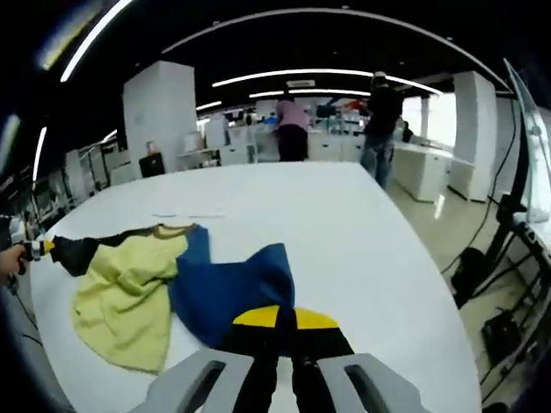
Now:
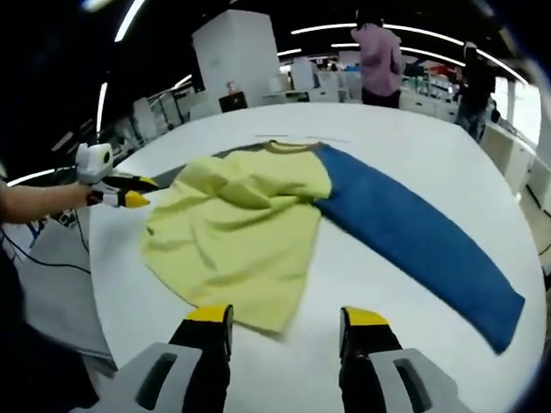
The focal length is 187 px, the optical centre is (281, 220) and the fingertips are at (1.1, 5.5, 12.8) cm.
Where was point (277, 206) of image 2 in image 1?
[146, 292]
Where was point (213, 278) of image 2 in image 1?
[118, 345]
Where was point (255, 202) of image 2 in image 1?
[135, 290]
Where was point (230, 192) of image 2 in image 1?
[122, 281]
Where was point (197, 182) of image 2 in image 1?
[102, 271]
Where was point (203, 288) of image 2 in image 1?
[114, 351]
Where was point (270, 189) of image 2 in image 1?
[142, 279]
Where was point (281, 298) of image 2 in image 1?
[156, 349]
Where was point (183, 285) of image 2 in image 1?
[103, 350]
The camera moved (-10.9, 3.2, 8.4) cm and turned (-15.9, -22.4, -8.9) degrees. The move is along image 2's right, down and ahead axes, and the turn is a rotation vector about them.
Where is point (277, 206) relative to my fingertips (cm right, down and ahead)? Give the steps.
Match in image 1: (146, 292)
Lens distortion: too large to triangulate
Depth ≈ 22.1 cm
Right of the camera = (x - centre x) * depth / focal length = (277 - 281) * 22.1 / 187 = -0.5 cm
Down from the camera = (y - centre y) * depth / focal length = (206 - 220) * 22.1 / 187 = -1.7 cm
From the fingertips = (right, down, depth) - fingertips = (-0.5, -1.7, 22.1) - (1.1, 5.5, 12.8) = (-1.6, -7.2, 9.3) cm
Between the fingers? no
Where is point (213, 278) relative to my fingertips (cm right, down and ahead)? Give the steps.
Match in image 1: (118, 345)
Lens distortion: too large to triangulate
Depth ≈ 16.8 cm
Right of the camera ≈ -6.6 cm
Down from the camera ≈ 5.7 cm
From the fingertips = (right, down, depth) - fingertips = (-6.6, 5.7, 16.8) - (1.1, 5.5, 12.8) = (-7.7, 0.2, 4.0) cm
Between the fingers? no
